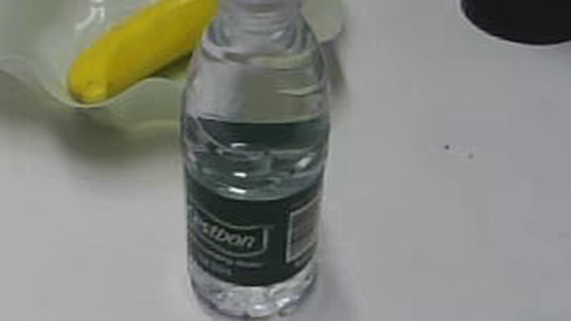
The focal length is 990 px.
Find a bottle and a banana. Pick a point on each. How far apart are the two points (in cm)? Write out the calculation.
Bottle: pixel (257, 101), depth ≈ 35.6 cm
Banana: pixel (166, 31), depth ≈ 53.9 cm
Difference across the image ≈ 7.0 cm
Depth difference = 53.9 - 35.6 = 18.3 cm
Distance = √(difference across the image² + depth difference²) = √(7.0² + 18.3²) = 19.6 cm
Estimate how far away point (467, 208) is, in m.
0.483
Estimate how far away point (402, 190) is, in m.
0.494
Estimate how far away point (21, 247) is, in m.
0.480
